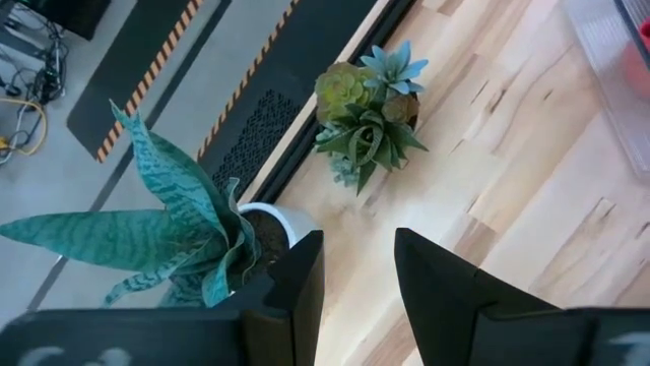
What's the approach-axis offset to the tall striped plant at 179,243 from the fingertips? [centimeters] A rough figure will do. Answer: ~15 cm.
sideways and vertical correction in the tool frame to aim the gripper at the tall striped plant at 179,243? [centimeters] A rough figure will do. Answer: 14 cm left and 9 cm down.
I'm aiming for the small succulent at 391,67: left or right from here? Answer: Right.
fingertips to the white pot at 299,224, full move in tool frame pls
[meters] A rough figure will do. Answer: 0.04 m left, 0.10 m down and 0.22 m forward.
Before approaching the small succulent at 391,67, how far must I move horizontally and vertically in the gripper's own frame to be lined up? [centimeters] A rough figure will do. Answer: 5 cm right and 6 cm up.
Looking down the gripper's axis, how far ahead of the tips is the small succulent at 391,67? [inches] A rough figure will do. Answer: ~8 in.
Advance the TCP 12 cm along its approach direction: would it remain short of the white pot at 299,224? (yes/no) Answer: Yes.
